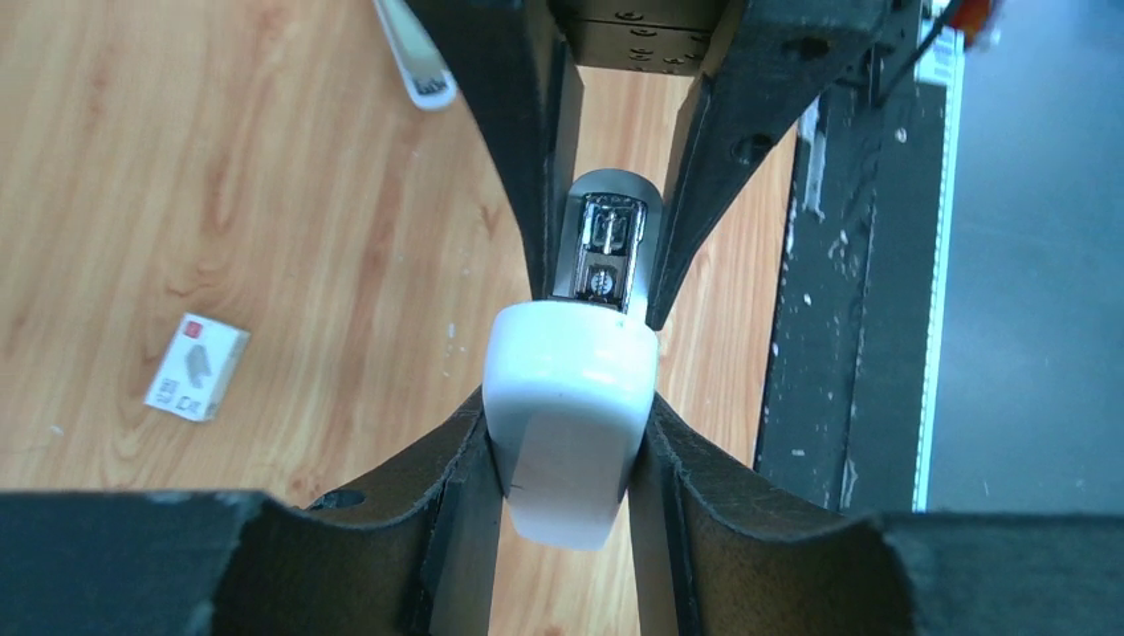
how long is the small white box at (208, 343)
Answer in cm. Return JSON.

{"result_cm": 5.3}

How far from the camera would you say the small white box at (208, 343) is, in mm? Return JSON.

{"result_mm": 314}

